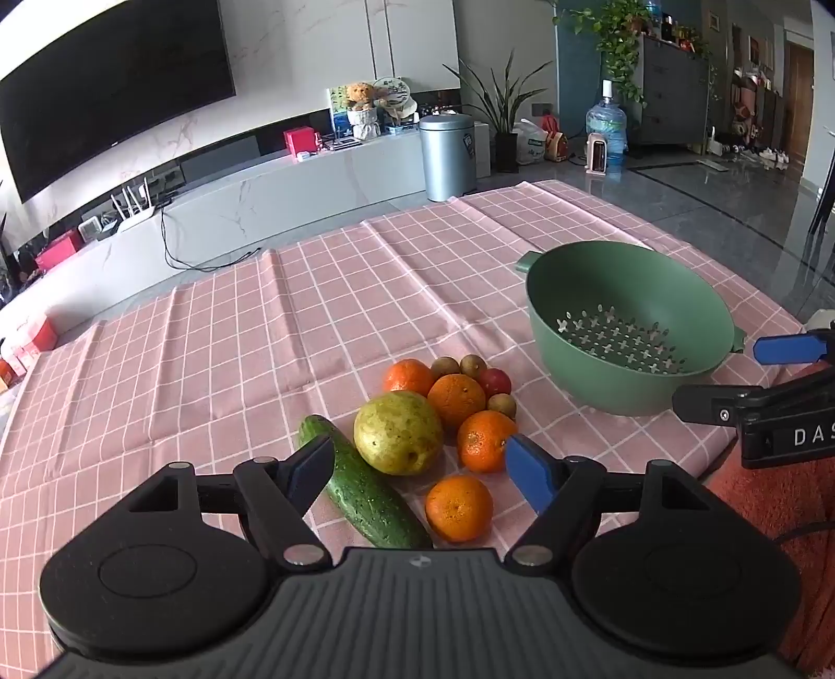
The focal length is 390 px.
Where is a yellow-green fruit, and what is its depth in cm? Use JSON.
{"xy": [398, 432], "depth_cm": 24.9}
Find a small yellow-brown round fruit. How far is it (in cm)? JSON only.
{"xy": [502, 404], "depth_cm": 29.9}
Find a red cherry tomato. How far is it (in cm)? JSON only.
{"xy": [494, 380], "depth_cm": 32.2}
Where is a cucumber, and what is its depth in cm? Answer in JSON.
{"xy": [358, 489], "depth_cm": 24.4}
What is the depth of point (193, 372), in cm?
40.0
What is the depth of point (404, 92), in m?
1.679
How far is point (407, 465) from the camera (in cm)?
25.3
